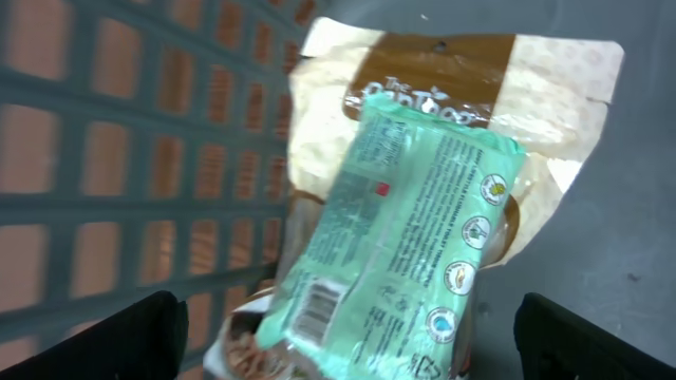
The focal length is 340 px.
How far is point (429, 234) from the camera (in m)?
0.141
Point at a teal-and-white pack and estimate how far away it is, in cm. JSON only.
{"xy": [367, 309], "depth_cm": 14.1}
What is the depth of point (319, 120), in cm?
18.3
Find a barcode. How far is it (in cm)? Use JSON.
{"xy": [324, 290], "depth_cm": 14.6}
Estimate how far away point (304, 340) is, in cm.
14.5
